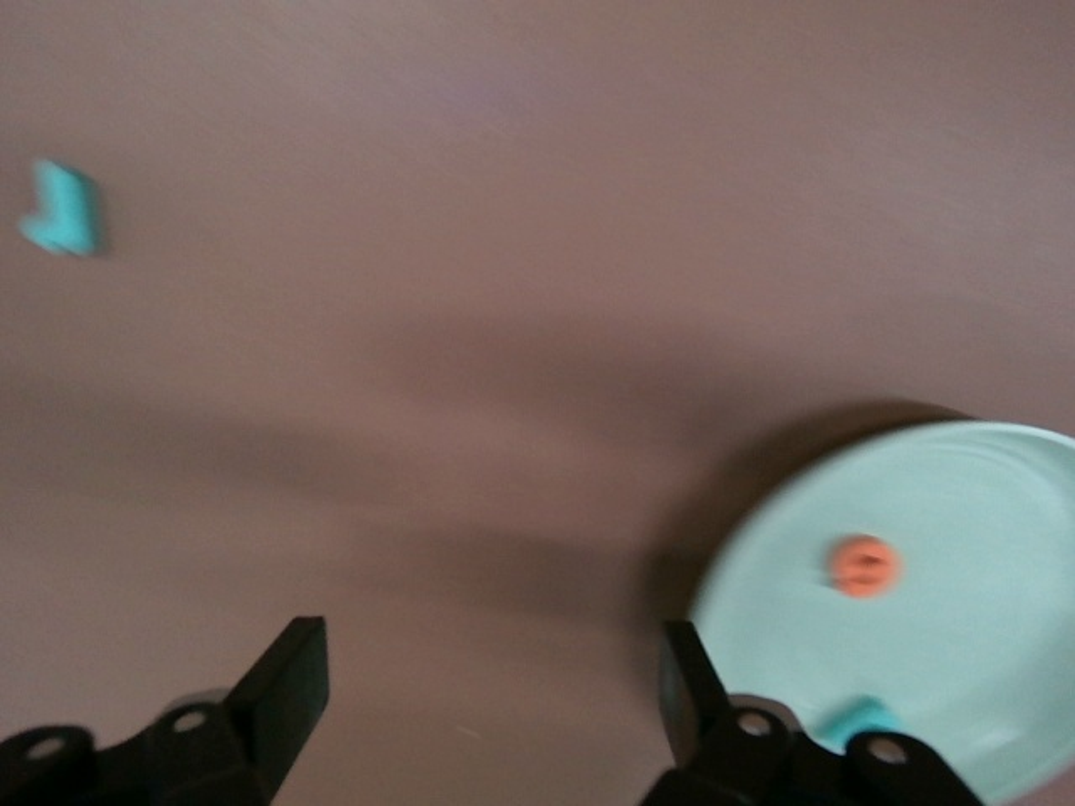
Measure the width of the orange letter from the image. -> 0.03 m.
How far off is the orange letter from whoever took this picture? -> 0.27 m.
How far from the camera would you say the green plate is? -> 0.26 m.
